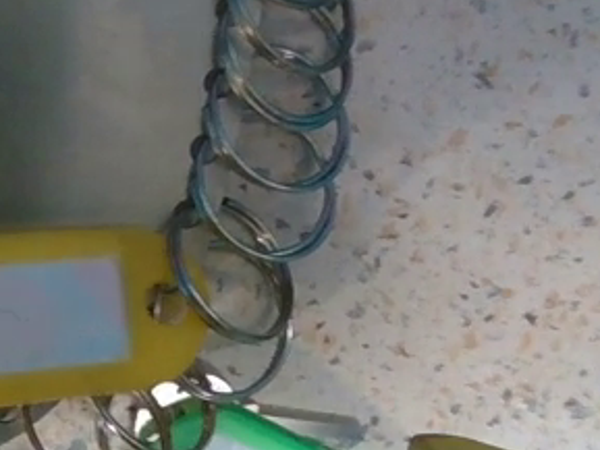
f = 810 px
whats closer to the camera the spot at <36, 117> or the spot at <449, 52> -> spot at <36, 117>
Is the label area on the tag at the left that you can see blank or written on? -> It looks blank, with no readable writing on it.
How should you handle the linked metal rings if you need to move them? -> Lift them slowly and gently so they don't tangle or snag on the things around them.
Tell me if the spot at <237, 390> is beyond 20cm from the camera. -> no
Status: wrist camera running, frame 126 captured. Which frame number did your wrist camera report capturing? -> Frame 126.
What is the distance between the camera and the point at pixel <15, 324>, in centimetres? Round it. Leave out the unit. -> 10
What's the camera's distance to the spot at <559, 113>, in centimetres? Round it. Leave out the unit. -> 15
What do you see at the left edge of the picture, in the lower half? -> It's a yellow plastic tag with a pale label panel, attached to a metal ring.
